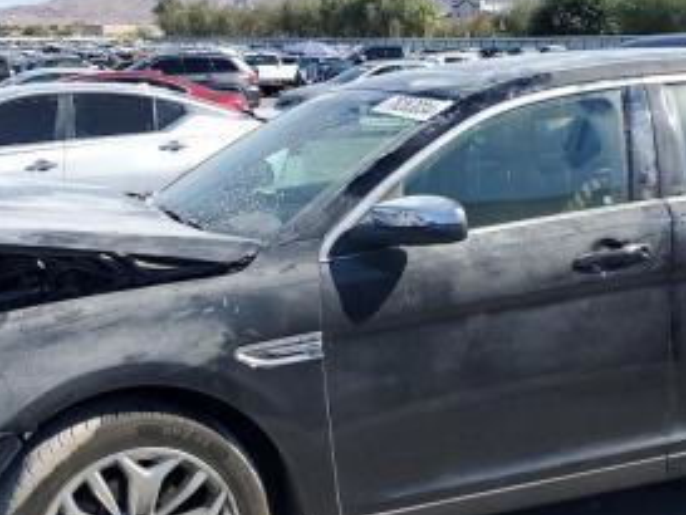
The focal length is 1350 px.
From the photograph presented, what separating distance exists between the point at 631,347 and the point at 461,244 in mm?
693

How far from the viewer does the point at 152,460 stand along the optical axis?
3939 mm

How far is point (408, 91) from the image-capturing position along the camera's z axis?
486 cm

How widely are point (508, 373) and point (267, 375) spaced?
0.79 meters

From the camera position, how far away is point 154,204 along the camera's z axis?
17.2 feet

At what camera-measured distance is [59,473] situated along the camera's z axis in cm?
384

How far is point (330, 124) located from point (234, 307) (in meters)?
1.20

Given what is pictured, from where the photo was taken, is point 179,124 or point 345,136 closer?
point 345,136

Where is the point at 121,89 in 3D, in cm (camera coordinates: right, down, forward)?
(-187, -143, 1171)

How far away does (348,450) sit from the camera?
412cm

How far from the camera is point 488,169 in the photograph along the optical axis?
443cm

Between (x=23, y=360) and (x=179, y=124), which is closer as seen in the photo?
(x=23, y=360)

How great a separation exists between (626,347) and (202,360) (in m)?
1.43

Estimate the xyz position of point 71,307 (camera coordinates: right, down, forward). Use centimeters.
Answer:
(-78, 15, 397)

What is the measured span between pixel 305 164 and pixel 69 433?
4.57ft

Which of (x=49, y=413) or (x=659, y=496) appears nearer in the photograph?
(x=49, y=413)

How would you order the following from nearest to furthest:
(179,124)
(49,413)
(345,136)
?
(49,413), (345,136), (179,124)

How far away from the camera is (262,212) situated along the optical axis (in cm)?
457

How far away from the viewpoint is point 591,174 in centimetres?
453

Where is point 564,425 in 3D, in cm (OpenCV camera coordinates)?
(72, 55, 436)

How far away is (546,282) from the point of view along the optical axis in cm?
431

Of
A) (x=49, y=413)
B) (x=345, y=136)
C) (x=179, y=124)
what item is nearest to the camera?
(x=49, y=413)

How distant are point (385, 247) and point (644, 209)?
945 mm
